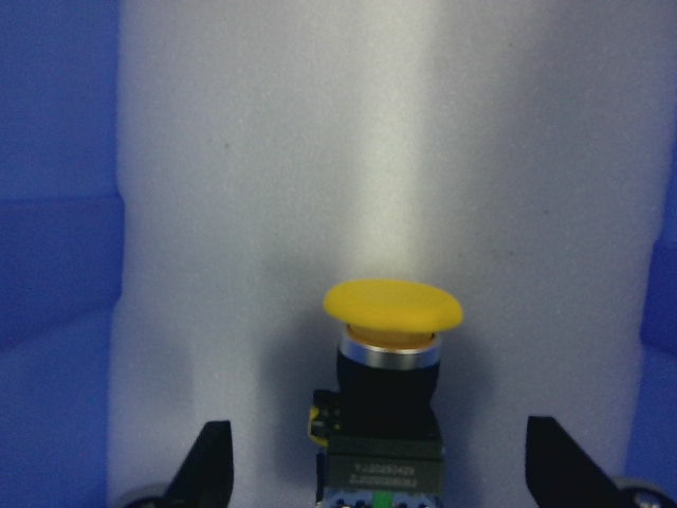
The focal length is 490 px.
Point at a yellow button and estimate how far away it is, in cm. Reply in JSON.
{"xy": [374, 304], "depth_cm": 14.1}
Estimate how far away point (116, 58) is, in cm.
14.9
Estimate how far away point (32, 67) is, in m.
0.112
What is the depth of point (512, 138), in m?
0.156
